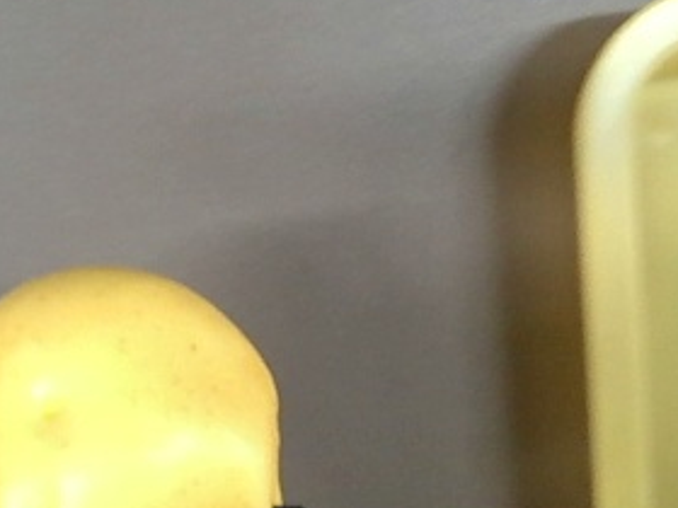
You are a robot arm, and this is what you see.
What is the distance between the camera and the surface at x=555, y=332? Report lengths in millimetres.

271

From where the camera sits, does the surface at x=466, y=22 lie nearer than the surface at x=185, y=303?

no

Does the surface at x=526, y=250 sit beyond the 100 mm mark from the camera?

yes

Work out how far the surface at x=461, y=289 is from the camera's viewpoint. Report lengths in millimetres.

264

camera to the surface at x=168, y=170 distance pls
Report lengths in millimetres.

242

